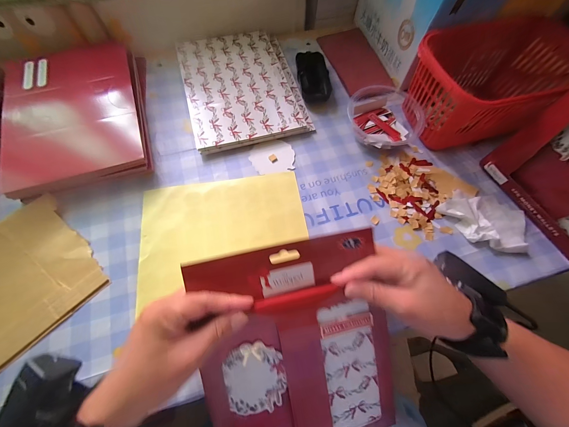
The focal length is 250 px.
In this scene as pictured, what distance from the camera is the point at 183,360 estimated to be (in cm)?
19.3

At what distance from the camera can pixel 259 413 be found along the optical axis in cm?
24.7

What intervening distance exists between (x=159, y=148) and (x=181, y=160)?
0.042 meters

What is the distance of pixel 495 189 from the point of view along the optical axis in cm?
37.9

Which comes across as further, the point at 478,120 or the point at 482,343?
the point at 478,120

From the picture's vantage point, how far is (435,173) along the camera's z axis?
0.383 m

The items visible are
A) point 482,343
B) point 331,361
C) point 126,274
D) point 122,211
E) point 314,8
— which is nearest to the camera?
point 482,343

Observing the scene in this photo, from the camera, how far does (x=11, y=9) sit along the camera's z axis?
15.20 inches

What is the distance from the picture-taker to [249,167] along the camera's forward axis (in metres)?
0.383

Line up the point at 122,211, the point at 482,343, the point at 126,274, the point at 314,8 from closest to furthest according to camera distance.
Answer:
1. the point at 482,343
2. the point at 126,274
3. the point at 122,211
4. the point at 314,8

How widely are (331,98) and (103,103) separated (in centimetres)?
38.5

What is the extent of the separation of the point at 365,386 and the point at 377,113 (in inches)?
15.35

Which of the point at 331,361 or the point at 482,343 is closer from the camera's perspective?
the point at 482,343

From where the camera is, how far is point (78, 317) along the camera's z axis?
0.948 feet

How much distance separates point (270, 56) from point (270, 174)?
0.250 meters

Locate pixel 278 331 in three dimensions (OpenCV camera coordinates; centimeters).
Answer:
(-0.6, 11.6, 24.5)

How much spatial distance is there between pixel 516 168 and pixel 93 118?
63.0 cm

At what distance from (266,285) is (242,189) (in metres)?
0.162

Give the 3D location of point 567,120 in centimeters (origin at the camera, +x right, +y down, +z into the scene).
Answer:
(31.5, -10.3, 27.8)

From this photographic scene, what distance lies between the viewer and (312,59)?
0.449 metres

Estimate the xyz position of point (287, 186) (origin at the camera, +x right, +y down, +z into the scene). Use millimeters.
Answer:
(5, -40, 369)

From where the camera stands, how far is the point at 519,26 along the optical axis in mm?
387

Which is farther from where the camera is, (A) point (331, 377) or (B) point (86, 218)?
(B) point (86, 218)
